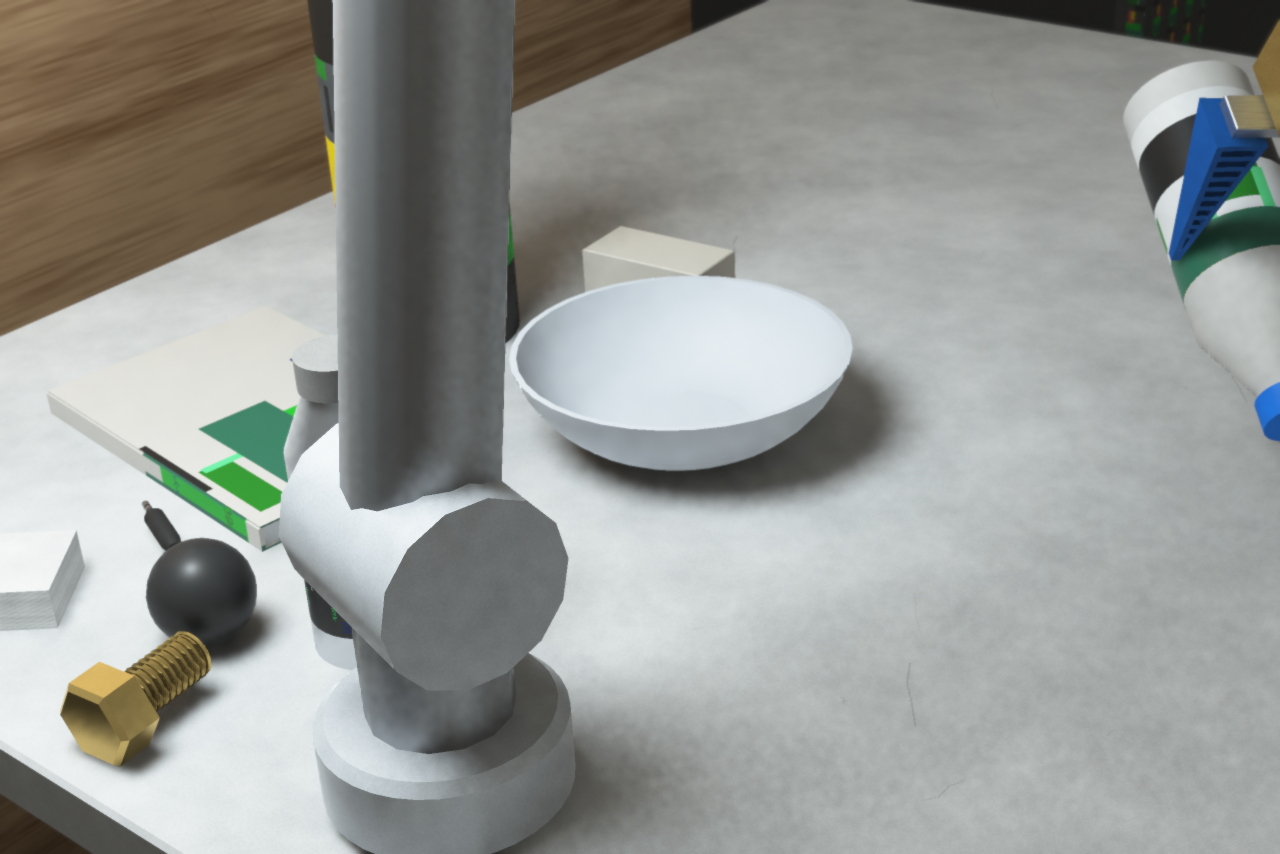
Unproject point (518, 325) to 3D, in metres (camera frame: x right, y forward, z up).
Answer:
(-0.064, 0.977, 0.053)

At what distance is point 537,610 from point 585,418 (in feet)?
0.68

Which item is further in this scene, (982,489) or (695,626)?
(982,489)

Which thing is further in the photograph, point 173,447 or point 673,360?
point 673,360

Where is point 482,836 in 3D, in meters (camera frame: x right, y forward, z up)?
(-0.052, 0.615, -0.135)

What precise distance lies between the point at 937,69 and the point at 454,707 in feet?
2.71

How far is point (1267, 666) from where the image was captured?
69.4 cm

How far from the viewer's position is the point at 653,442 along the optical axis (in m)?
0.79

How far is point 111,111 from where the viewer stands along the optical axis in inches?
46.14

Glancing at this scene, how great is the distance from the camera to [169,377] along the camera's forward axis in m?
0.92

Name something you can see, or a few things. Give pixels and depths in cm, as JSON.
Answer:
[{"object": "ball", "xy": [201, 590], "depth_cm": 71.3}, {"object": "plug", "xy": [160, 526], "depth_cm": 80.3}]

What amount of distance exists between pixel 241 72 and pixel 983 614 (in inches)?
28.41

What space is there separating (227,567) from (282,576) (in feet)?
0.20

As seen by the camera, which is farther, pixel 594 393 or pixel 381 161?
pixel 594 393

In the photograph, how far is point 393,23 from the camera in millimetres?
512

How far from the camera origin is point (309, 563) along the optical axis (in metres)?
0.60

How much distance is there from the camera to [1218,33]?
3668 mm

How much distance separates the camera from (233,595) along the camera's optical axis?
71.9 centimetres
